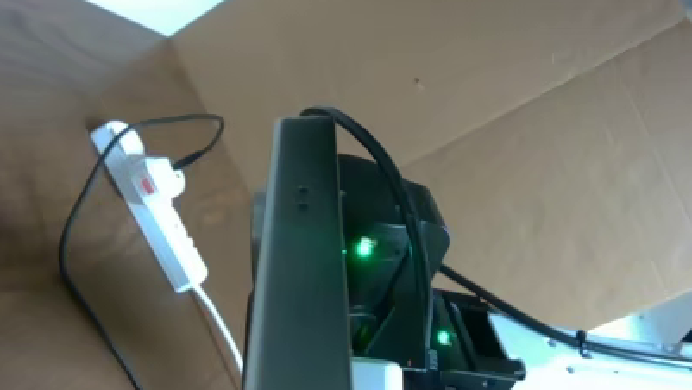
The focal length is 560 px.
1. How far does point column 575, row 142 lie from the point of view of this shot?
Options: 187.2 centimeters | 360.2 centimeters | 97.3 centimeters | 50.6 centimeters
97.3 centimeters
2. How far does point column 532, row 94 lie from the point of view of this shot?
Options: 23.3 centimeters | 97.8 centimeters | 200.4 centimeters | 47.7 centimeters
97.8 centimeters
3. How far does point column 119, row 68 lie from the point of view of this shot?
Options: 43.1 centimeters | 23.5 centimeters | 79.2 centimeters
79.2 centimeters
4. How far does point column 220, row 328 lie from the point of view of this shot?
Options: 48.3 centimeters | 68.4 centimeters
68.4 centimeters
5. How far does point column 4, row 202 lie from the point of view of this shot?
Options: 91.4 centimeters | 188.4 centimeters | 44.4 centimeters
44.4 centimeters
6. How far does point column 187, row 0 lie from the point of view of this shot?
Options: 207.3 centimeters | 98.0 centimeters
98.0 centimeters
